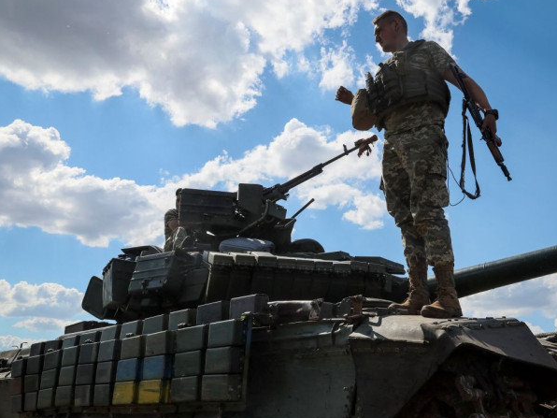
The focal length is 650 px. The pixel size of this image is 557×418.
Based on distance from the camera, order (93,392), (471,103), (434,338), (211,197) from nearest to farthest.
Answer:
(434,338) → (471,103) → (93,392) → (211,197)

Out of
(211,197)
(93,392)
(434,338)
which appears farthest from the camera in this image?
(211,197)

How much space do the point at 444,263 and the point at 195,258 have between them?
299cm

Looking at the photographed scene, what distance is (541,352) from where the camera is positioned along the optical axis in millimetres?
4209

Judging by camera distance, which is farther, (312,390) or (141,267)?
(141,267)

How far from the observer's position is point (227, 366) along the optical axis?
4699 mm

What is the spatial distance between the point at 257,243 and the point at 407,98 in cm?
351

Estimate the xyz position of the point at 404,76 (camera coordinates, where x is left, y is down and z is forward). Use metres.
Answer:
(-1.04, -1.10, 5.30)

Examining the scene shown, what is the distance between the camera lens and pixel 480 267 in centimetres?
766

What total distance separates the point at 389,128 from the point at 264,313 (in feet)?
6.13

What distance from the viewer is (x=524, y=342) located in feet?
13.8

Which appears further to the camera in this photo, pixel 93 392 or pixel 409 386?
pixel 93 392

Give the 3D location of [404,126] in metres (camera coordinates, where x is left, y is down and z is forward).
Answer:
(-1.03, -0.67, 5.25)

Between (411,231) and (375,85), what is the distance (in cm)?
129

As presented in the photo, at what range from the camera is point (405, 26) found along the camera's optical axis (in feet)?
18.6

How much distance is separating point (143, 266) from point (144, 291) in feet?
0.95

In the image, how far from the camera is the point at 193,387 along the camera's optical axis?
495cm

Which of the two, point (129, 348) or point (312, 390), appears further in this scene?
point (129, 348)

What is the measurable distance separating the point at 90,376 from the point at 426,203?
11.6 feet

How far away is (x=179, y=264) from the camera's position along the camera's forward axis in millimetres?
6881

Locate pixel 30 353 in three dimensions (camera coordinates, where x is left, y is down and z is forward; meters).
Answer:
(2.92, 1.71, 7.75)

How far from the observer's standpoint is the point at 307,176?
10.4 m

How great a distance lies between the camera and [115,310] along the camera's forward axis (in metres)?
8.10
